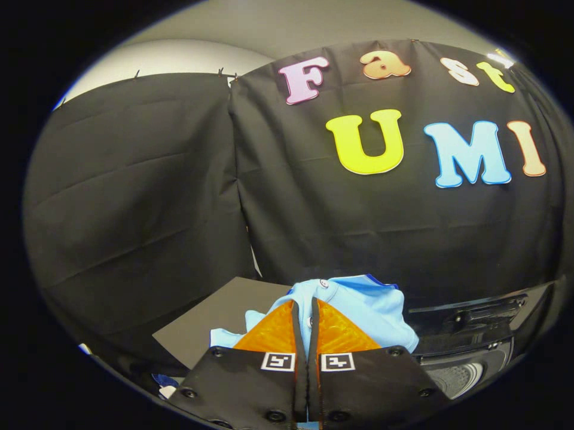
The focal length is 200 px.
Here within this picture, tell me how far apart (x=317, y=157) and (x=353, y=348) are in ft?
2.777

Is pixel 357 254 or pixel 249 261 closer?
pixel 357 254

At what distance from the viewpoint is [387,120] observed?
0.649 meters

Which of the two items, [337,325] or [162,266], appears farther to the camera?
[162,266]

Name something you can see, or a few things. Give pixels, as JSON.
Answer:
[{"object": "shirt", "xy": [362, 304]}]

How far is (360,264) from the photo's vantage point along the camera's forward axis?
2.741 feet

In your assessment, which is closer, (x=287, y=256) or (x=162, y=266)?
(x=162, y=266)

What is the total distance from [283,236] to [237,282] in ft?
1.607

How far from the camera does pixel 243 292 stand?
1.373ft

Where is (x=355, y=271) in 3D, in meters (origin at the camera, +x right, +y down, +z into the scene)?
(0.321, 0.308, 0.853)

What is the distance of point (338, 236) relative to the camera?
859 mm

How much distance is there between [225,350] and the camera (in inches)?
2.47

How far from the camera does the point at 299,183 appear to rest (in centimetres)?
87.5

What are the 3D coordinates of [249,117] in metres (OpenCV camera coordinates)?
(-0.206, -0.573, 0.877)

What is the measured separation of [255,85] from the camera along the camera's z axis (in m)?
0.845

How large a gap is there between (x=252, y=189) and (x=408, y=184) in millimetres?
697

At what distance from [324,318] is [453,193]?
79.5cm

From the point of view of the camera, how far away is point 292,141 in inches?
33.23
